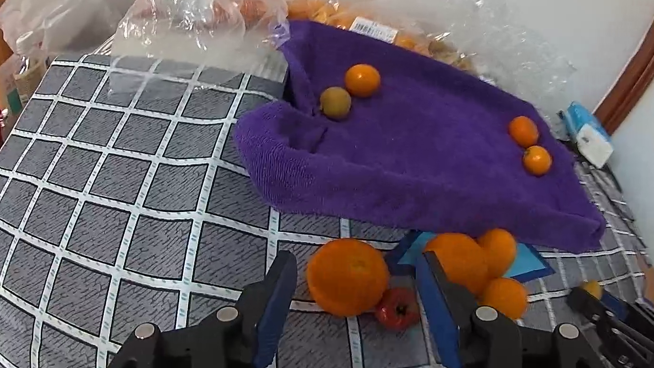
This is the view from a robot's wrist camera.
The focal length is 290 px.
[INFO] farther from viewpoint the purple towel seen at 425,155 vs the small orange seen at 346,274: the purple towel
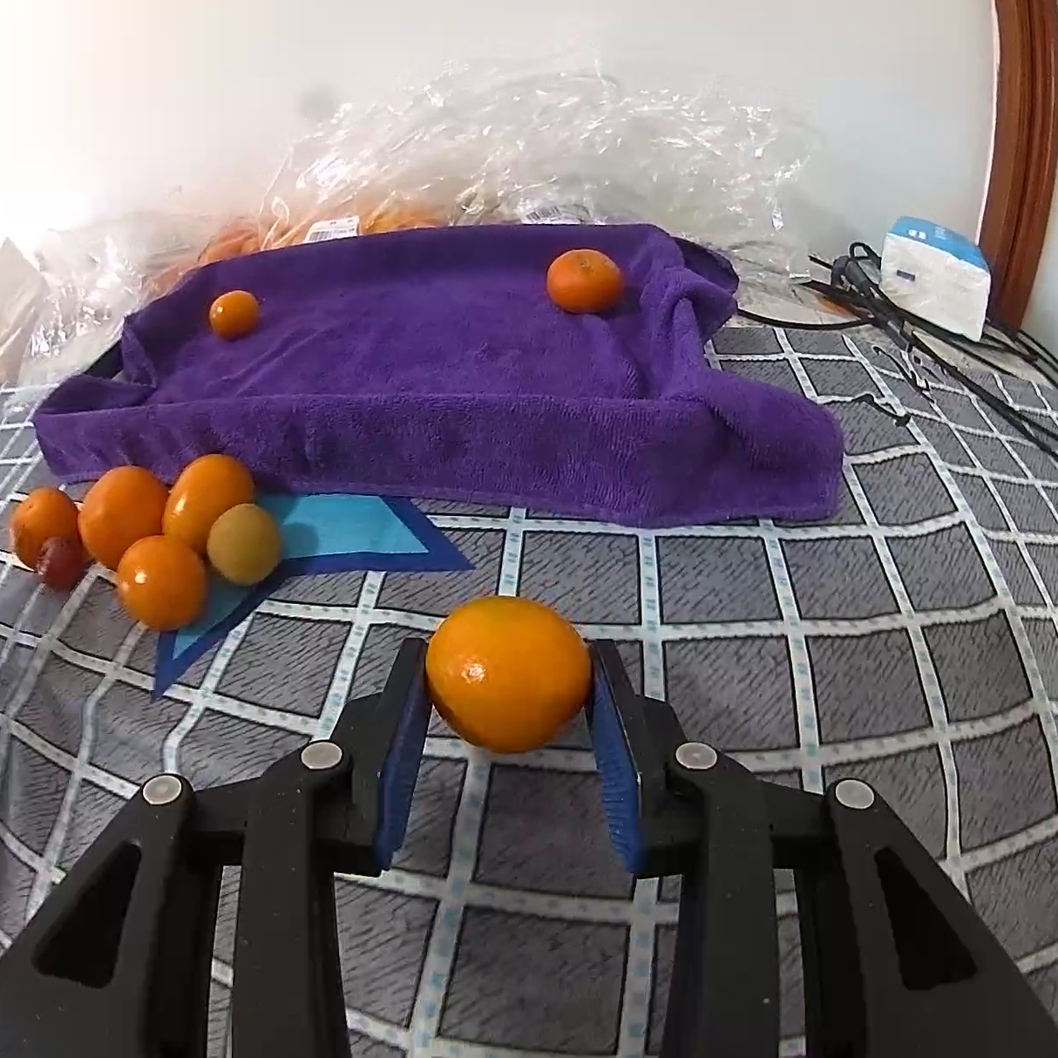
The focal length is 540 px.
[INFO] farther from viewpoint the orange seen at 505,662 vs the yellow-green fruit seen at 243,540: the yellow-green fruit
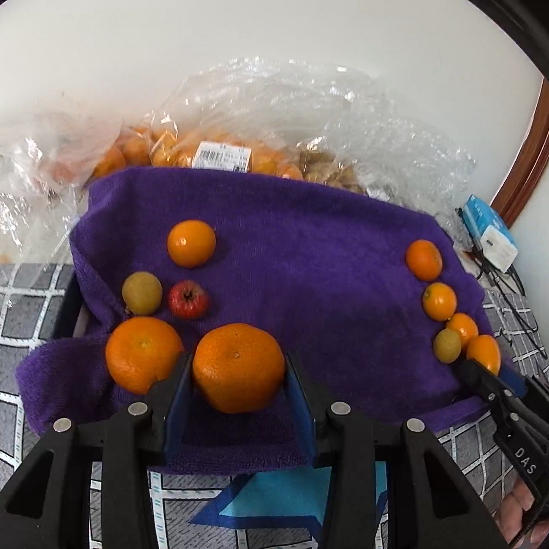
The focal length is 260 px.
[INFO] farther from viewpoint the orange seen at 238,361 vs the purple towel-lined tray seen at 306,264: the purple towel-lined tray
